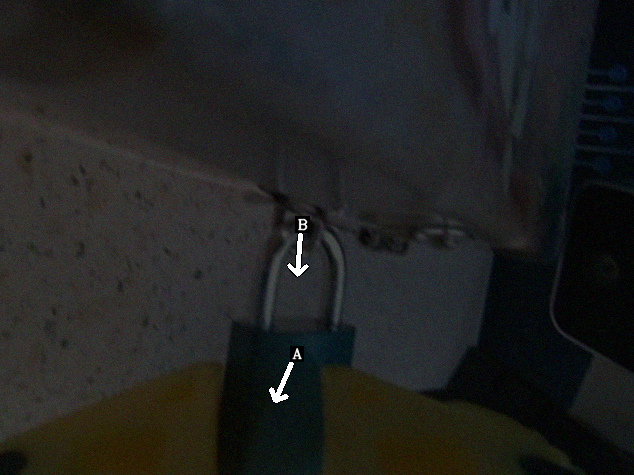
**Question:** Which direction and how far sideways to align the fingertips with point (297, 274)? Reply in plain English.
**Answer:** Probably 0.8 centimeters right.

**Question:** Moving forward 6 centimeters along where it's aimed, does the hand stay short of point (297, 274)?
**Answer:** Yes.

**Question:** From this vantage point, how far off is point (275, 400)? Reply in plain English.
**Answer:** Roughly 8.7 centimeters.

